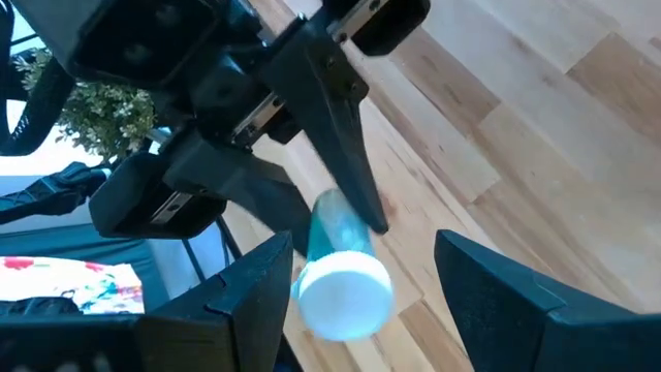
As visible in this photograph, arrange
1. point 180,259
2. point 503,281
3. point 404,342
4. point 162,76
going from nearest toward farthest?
point 503,281, point 162,76, point 404,342, point 180,259

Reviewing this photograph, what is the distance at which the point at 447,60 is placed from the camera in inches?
12.38

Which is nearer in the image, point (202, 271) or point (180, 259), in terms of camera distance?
point (202, 271)

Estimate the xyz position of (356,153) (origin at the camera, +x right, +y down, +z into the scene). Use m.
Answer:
(0.008, -0.013, 0.137)

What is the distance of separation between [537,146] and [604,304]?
247 mm

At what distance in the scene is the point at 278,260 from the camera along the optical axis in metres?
0.084

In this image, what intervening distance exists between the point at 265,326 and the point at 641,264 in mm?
287

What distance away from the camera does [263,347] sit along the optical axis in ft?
0.252

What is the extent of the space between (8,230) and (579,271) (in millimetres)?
2821

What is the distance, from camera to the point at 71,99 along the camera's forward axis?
1.414 ft

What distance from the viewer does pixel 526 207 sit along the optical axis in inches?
11.05

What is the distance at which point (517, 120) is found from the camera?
0.281 metres

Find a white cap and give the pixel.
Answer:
[346,295]

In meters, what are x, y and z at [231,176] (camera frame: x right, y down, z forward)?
(-0.047, -0.005, 0.150)

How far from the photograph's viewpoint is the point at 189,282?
2188mm

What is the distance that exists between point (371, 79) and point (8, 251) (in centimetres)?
250.7

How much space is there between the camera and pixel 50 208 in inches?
25.86

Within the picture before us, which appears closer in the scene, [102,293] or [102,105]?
[102,105]
